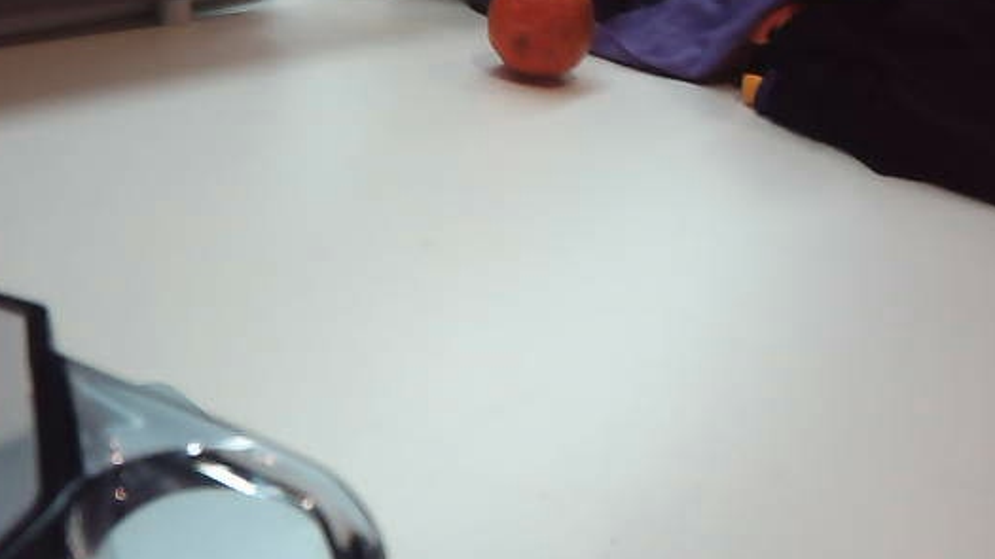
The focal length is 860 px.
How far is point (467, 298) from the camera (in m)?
0.366
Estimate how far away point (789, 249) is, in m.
0.448
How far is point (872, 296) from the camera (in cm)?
41.6
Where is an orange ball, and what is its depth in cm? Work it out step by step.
Position in the image: (539, 21)
Edges: (488, 25), (594, 25)
Size in pixels = 594 − 488 = 106 px
Real size ≈ 7.5 cm
Distance = focal length × real size ÷ size in pixels = 860 × 7.5 ÷ 106 = 60.8 cm
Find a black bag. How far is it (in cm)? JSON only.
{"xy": [922, 93], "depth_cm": 56.2}
